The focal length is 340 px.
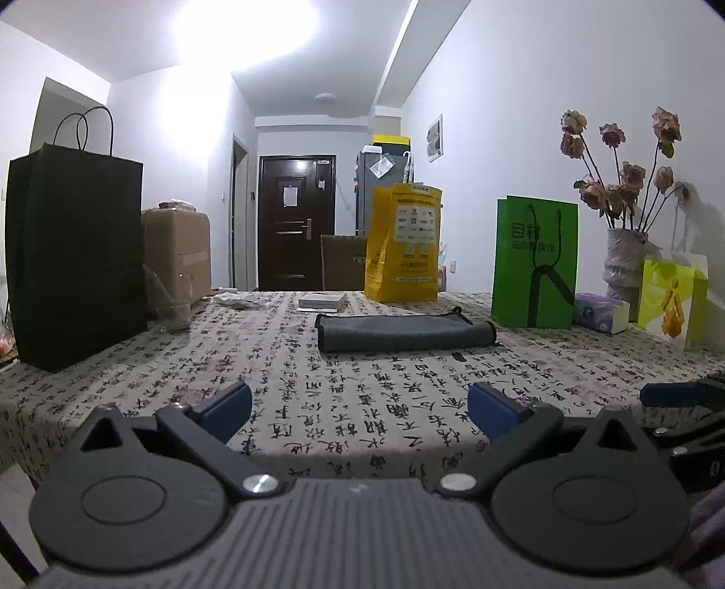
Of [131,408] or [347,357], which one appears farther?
[347,357]

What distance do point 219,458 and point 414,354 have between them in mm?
447

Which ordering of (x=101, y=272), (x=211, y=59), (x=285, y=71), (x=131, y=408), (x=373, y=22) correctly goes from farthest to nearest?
(x=285, y=71) → (x=211, y=59) → (x=373, y=22) → (x=101, y=272) → (x=131, y=408)

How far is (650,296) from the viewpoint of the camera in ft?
1.915

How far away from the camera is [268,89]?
3447mm

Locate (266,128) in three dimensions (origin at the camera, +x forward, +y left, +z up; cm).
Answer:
(449.9, 143.0, 261.3)

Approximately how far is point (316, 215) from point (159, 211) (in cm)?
441.4

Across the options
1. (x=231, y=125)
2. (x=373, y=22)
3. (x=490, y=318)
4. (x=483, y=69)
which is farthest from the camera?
(x=231, y=125)

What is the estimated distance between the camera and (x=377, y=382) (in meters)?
0.397

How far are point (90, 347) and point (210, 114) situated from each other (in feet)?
9.989

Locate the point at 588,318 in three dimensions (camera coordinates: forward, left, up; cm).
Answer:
(62.5, -50.1, -3.7)

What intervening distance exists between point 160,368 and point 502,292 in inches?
25.02

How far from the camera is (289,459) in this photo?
25.2 centimetres

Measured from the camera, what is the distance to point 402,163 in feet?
10.871

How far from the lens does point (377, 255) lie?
901 mm

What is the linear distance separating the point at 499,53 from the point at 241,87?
10.401 ft

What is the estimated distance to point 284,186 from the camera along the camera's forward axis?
4785mm

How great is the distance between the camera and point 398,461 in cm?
26.1

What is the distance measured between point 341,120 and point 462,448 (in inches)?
201.01

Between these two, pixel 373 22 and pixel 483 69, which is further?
pixel 373 22

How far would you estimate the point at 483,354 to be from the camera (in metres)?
0.497

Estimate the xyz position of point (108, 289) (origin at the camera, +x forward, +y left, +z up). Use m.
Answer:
(0.446, 0.416, 0.020)

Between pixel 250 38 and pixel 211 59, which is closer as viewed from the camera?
pixel 250 38
